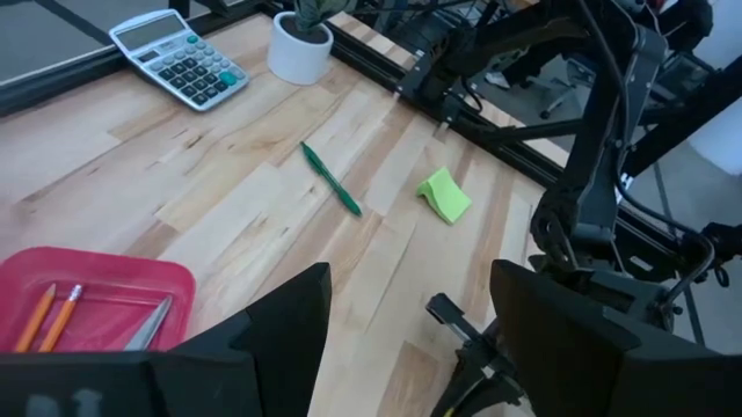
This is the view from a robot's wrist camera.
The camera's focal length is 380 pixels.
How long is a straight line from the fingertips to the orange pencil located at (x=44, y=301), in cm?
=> 35.3 centimeters.
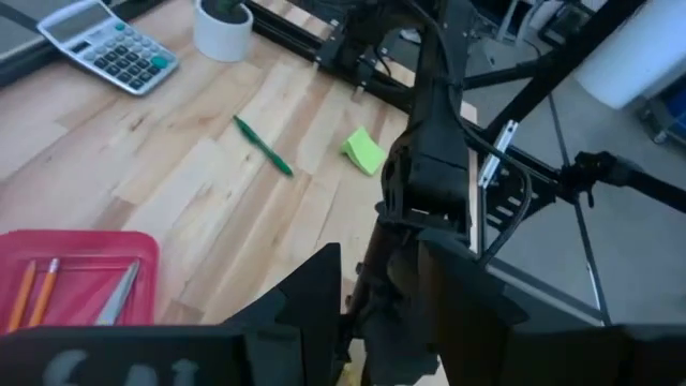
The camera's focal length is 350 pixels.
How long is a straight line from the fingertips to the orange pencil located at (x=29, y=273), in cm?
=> 40.2 centimeters.
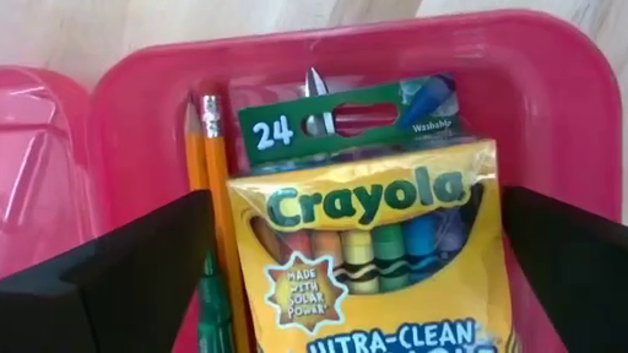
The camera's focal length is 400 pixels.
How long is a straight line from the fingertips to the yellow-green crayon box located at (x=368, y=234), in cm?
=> 1.0 centimeters.
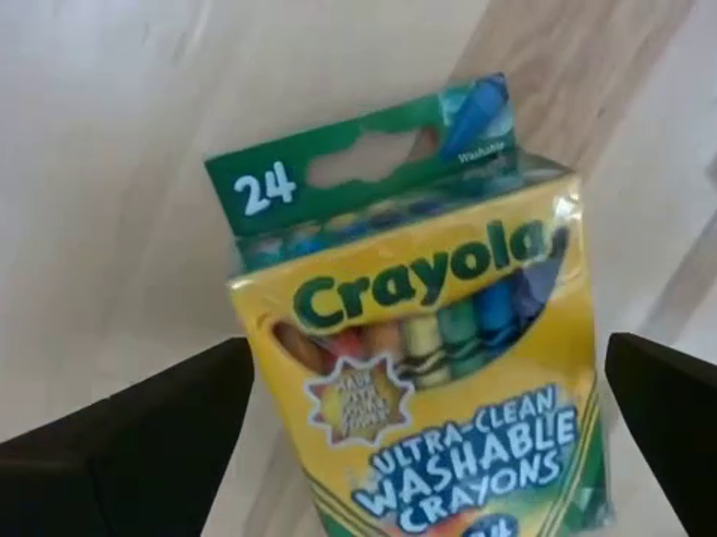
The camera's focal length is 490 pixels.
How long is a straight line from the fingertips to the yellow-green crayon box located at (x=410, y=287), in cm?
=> 2.9 centimeters.
